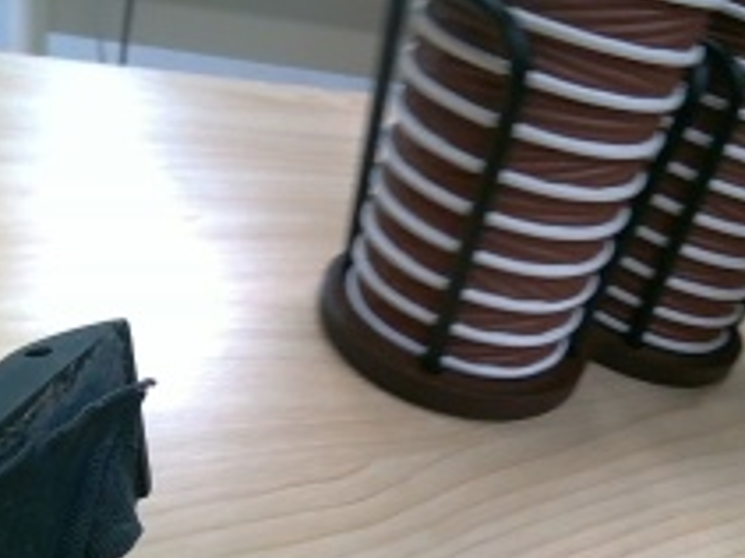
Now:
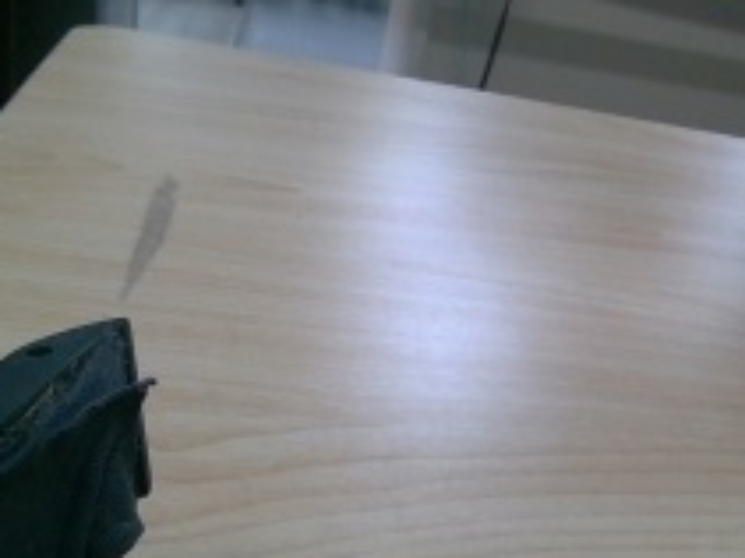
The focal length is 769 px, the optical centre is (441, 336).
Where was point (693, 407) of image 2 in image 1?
[173, 447]
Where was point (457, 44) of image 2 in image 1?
out of view
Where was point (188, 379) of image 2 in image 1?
out of view
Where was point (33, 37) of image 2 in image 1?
out of view
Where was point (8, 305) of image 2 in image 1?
out of view
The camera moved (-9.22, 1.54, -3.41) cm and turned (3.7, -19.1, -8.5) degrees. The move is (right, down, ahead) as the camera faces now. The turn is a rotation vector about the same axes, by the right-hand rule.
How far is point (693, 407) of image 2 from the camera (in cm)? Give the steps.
In image 1: (173, 447)
Lens distortion: small
With the camera's turn undone = (173, 447) rotated by (-3.7, 19.1, 8.5) degrees = (421, 470)
Shift in x = 421 − 693 = -272 px
Pixels from centre = 421 − 441 = -20 px
Depth = (focal length × move right − pixels from centre × move ahead) ÷ shift = (769 × (-9.22) − (-20) × (-3.41)) ÷ (-272) = (-7090.18 − 68.2) ÷ (-272) = -7158.38 ÷ (-272) = 26.3 cm
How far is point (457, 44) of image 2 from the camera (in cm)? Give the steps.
In image 1: out of view, so can't triangulate
Depth ≈ 161.0 cm
